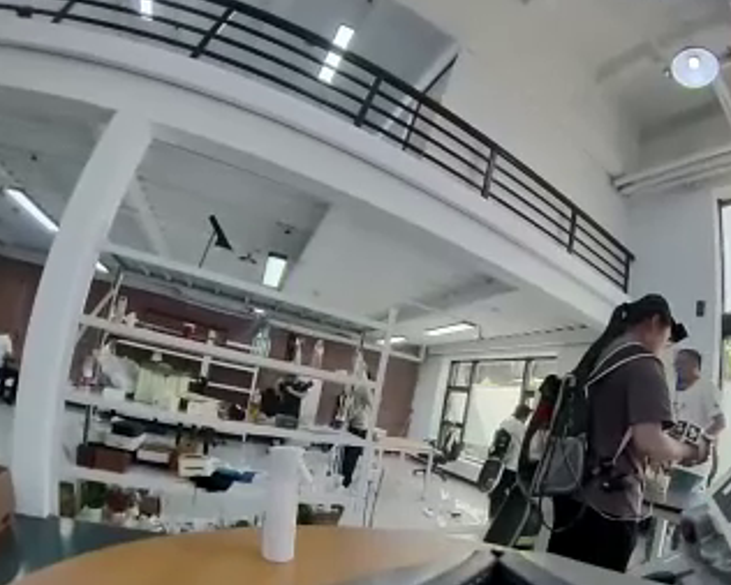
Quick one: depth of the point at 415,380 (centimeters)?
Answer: approx. 645.6 centimeters
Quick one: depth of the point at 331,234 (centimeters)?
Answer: approx. 341.9 centimeters
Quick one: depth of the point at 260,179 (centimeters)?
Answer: approx. 305.9 centimeters
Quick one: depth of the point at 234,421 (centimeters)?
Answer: approx. 209.2 centimeters
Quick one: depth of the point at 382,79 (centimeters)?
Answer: approx. 290.0 centimeters
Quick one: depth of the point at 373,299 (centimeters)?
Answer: approx. 522.5 centimeters
